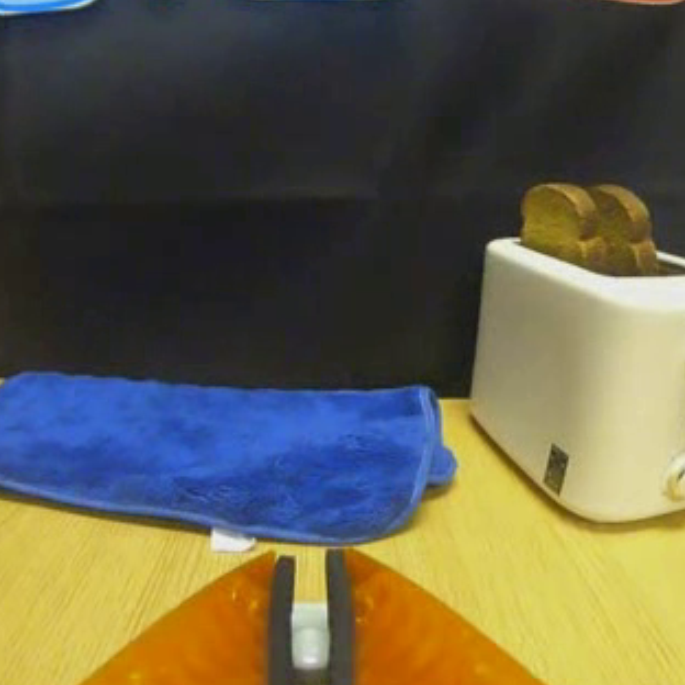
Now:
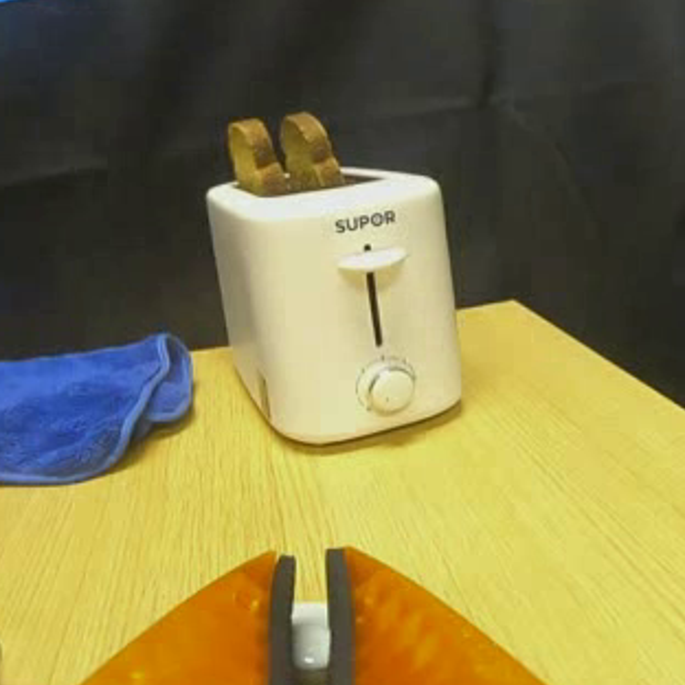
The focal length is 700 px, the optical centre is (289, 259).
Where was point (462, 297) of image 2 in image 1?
hidden
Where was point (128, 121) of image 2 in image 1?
[405, 152]
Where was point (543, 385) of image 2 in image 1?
out of view
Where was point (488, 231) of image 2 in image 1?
out of view
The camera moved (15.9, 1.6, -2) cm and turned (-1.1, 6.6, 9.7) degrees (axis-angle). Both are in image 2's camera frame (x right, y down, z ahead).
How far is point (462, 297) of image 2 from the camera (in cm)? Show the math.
Match in image 1: hidden, so can't triangulate
Depth by eye ≈ 70.3 cm
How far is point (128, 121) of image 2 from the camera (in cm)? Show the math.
Match in image 1: (405, 152)
Lens distortion: too large to triangulate
Depth by eye ≈ 61.6 cm
